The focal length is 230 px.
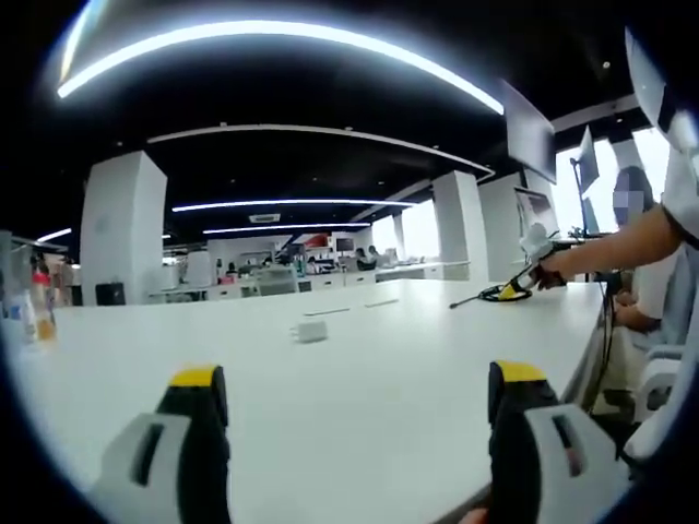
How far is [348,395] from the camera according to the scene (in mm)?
205

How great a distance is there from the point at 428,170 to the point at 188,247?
20.711 feet

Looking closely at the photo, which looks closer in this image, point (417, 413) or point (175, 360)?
point (417, 413)

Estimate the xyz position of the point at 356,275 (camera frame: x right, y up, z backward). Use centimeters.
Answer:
(2.6, -19.2, -293.9)

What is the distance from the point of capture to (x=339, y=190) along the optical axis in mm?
5160

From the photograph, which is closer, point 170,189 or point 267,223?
point 170,189

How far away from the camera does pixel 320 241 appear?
20.090ft

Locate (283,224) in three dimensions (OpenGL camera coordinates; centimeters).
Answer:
(-185.4, 94.5, -576.4)

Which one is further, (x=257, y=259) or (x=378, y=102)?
(x=257, y=259)

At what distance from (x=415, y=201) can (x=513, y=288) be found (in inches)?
226.68

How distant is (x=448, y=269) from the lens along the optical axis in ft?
13.445

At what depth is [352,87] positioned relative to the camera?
2083mm

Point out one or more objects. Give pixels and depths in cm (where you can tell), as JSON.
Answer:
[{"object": "white table", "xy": [382, 414], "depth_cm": 16.7}, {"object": "small white charger adapter", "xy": [312, 331], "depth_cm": 38.2}, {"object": "seated person", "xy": [655, 284]}, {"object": "coil", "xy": [494, 295]}]

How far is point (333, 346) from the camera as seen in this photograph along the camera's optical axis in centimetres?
35.9

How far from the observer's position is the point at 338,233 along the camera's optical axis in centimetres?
624.8

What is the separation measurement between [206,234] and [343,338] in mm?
6183

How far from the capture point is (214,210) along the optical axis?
474.4 cm

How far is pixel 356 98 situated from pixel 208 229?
198.42 inches
